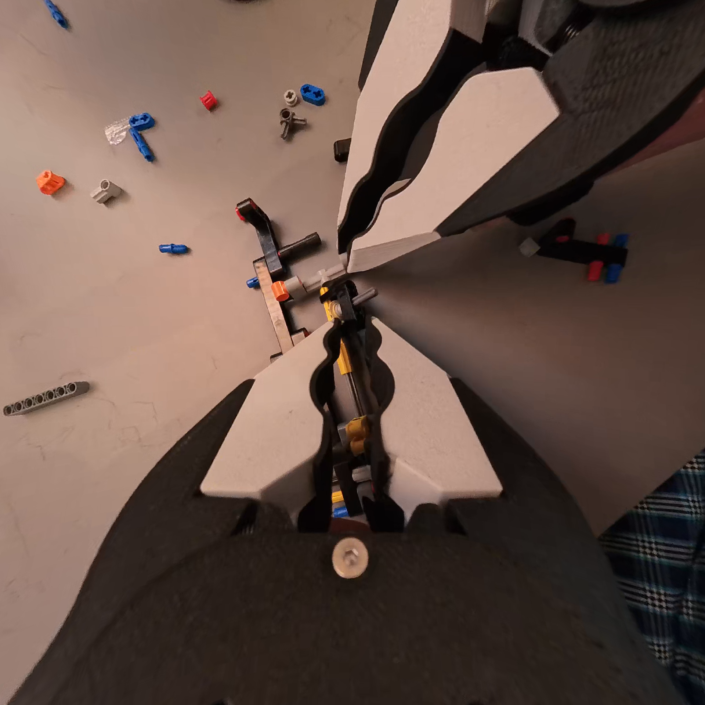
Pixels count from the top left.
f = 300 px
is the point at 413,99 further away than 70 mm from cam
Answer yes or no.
yes
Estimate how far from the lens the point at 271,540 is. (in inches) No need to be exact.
2 in
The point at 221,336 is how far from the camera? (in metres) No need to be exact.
0.18 m
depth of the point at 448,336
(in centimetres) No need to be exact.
16 cm
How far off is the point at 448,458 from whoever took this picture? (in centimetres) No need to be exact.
7 cm
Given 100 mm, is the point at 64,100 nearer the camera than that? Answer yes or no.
no
